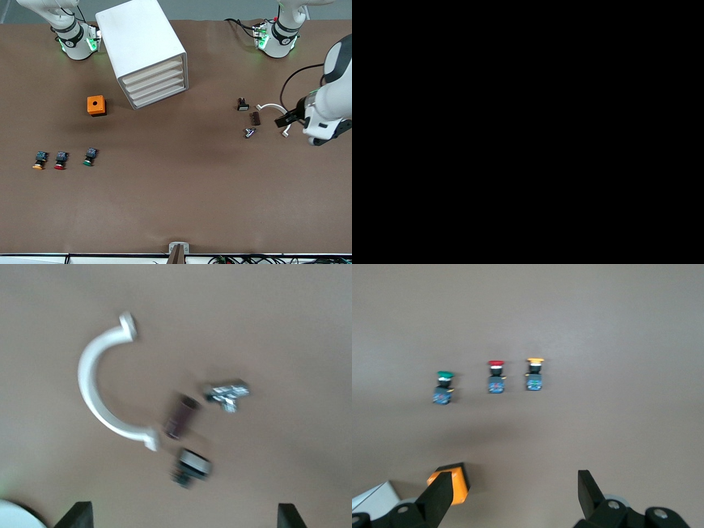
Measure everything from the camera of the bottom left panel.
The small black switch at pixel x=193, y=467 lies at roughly 477 millimetres from the camera.
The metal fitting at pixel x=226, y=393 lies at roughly 432 millimetres from the camera.
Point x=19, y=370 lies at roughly 507 millimetres from the camera.
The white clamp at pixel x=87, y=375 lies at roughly 469 millimetres from the camera.
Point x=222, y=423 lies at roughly 469 millimetres from the camera.
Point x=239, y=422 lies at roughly 463 millimetres from the camera.
